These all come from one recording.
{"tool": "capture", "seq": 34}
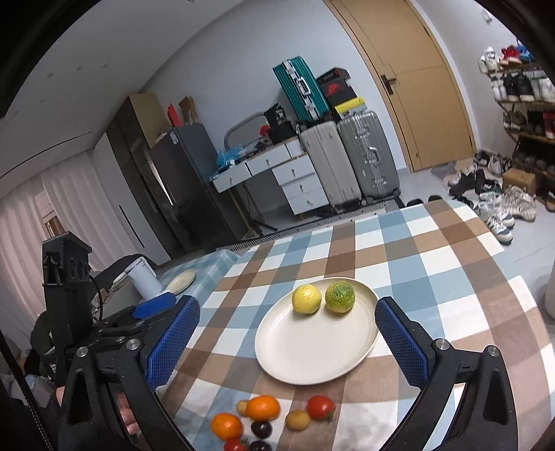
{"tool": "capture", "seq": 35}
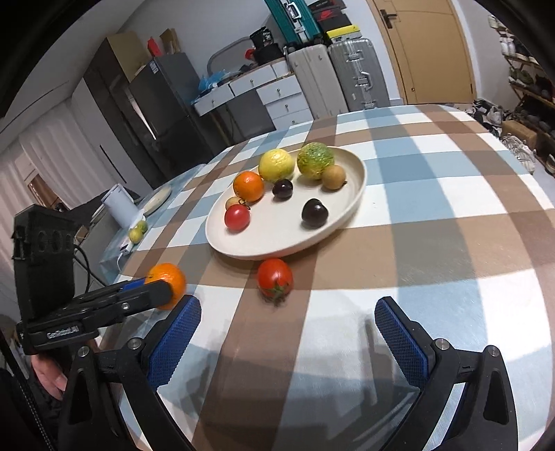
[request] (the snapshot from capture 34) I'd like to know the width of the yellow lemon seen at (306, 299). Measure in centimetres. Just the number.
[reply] 4.9
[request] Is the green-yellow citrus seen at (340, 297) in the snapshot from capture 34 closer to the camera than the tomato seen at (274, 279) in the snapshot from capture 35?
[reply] no
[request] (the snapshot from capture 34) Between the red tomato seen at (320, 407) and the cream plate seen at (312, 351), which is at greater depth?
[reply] cream plate
